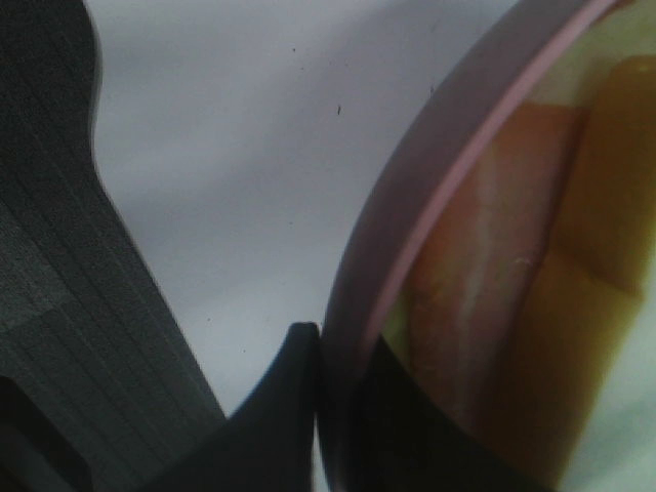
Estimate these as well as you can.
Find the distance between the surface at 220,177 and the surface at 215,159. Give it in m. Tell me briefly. The estimated distance from the surface at 215,159 to the surface at 220,177 is 0.009 metres.
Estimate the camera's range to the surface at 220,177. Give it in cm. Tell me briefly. The surface at 220,177 is at a depth of 23.8 centimetres.
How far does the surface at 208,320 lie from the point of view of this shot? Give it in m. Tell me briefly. The z-distance from the camera to the surface at 208,320 is 0.272 metres.
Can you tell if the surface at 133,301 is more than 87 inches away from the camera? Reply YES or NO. NO
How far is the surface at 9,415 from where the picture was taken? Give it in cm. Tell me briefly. The camera is separated from the surface at 9,415 by 22.3 centimetres.
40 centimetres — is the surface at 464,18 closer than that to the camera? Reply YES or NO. YES
